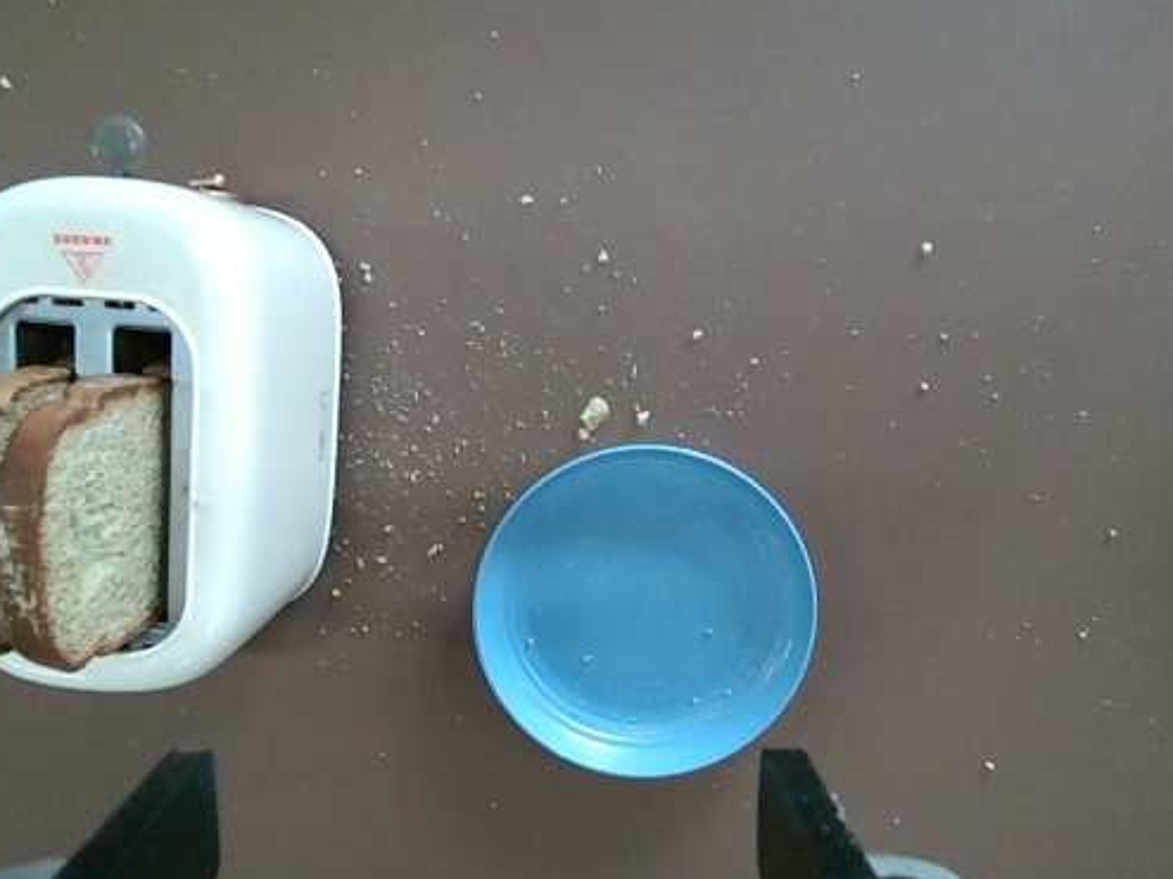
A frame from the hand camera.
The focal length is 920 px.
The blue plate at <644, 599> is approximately 19.5 centimetres in width.
